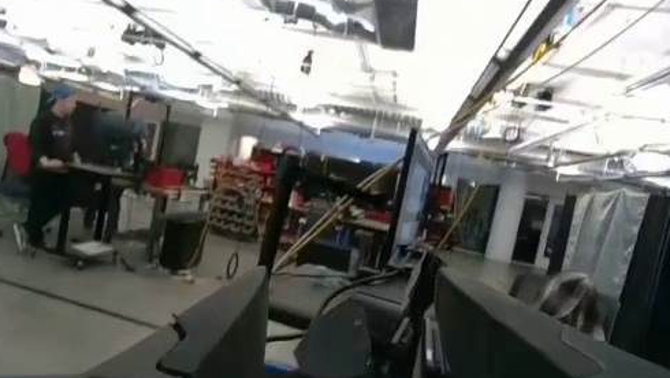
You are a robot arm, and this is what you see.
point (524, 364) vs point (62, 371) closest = Point (524, 364)
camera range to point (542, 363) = 6.5 centimetres
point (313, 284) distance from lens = 146.7 centimetres
